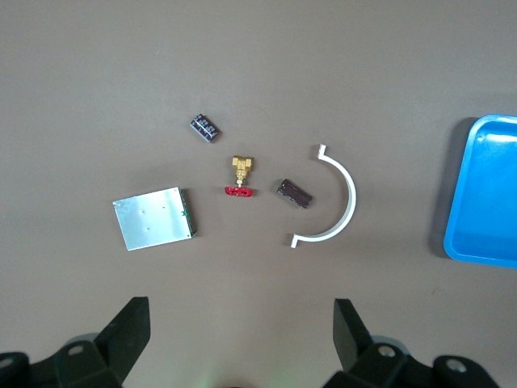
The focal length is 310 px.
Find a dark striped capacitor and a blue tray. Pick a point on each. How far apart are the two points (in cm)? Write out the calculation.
Dark striped capacitor: at (206, 128), depth ≈ 55.8 cm
Blue tray: at (485, 195), depth ≈ 57.5 cm
Difference in the image plane ≈ 52.6 cm
Depth difference = 57.5 − 55.8 = 1.7 cm
Total distance = √(difference in the image plane² + depth difference²) = √(52.6² + 1.7²) = 52.6 cm
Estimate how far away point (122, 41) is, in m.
0.565
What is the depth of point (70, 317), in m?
0.665
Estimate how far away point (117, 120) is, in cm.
59.1
